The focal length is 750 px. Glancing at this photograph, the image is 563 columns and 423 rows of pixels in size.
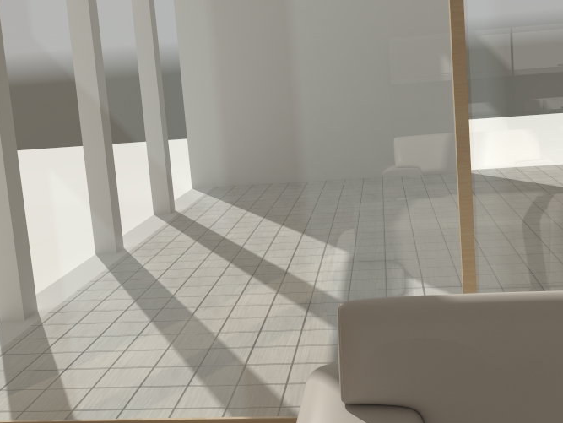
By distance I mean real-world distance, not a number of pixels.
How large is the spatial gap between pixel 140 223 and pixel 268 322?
662mm

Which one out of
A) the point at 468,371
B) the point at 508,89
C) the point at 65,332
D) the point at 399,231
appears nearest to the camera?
the point at 468,371

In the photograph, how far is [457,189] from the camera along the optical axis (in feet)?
9.42

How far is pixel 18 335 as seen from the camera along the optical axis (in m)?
3.23

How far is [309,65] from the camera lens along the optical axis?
2.85 m

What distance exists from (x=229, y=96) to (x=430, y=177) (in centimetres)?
84

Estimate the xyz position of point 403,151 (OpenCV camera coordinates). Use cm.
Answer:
(47, -23, 287)

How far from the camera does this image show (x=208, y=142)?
117 inches

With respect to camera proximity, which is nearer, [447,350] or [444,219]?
[447,350]

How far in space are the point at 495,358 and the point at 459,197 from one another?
914mm

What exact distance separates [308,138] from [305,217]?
316 millimetres

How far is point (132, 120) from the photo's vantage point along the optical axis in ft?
9.78

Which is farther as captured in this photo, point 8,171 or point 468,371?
point 8,171

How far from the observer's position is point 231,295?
307 centimetres

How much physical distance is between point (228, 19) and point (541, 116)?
123 centimetres

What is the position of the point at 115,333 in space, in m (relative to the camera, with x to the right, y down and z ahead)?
(-0.70, 0.51, 3.17)

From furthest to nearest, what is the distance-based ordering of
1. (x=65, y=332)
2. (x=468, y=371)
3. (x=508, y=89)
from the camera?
1. (x=65, y=332)
2. (x=508, y=89)
3. (x=468, y=371)

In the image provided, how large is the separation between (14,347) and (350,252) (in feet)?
4.94

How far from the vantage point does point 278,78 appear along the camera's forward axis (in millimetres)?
2875

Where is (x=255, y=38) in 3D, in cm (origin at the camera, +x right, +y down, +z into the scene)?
(-10, -67, 286)

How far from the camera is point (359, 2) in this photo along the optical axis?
2.78 m

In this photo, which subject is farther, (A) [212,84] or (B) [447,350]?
(A) [212,84]

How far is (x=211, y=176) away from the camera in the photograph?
2.99 m
